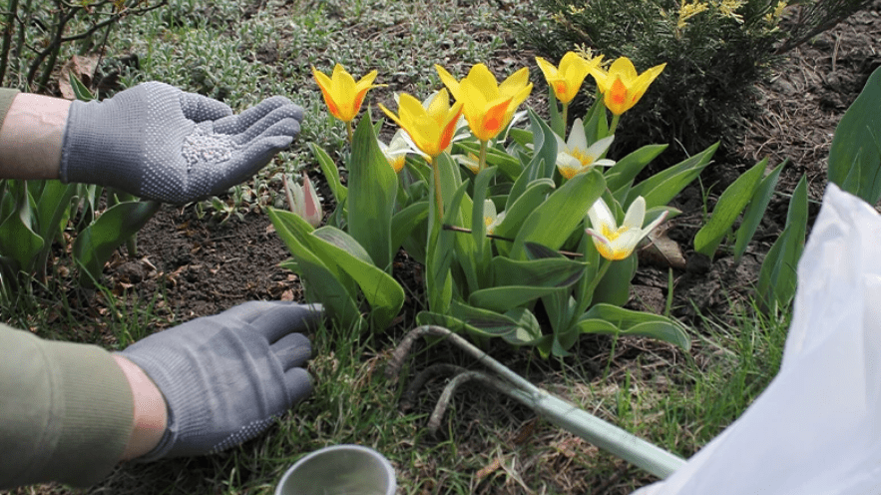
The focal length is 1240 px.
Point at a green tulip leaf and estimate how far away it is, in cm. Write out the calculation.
Position in the image: (371, 197)
Endpoints: (363, 119), (381, 268)
Size in pixels = √((381 − 363)² + (268 − 119)²) = 150 px
Real size ≈ 12.9 cm
Distance from the camera = focal length × real size / size in pixels = 1240 × 12.9 / 150 = 106.6 cm
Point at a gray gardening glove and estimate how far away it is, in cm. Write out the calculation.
Position in the image: (173, 142)
Endpoints: (63, 148), (298, 132)
Size in pixels = √((298 − 63)² + (148 − 132)²) = 236 px
Real size ≈ 21.8 cm
Distance from the camera = focal length × real size / size in pixels = 1240 × 21.8 / 236 = 114.5 cm
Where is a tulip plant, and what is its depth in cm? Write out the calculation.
Position in the image: (491, 209)
Endpoints: (272, 218), (709, 161)
Size in pixels = √((709 − 272)² + (218 − 161)²) = 441 px
Real size ≈ 37.5 cm
Distance from the camera = focal length × real size / size in pixels = 1240 × 37.5 / 441 = 105.4 cm
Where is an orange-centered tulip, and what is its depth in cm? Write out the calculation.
Position in the image: (488, 98)
Endpoints: (441, 80), (519, 105)
Size in pixels = √((519 − 441)² + (105 − 80)²) = 82 px
Real size ≈ 6.4 cm
Distance from the camera = focal length × real size / size in pixels = 1240 × 6.4 / 82 = 96.8 cm
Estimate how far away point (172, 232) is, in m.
1.287
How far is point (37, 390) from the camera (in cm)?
87.1
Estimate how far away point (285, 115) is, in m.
1.186
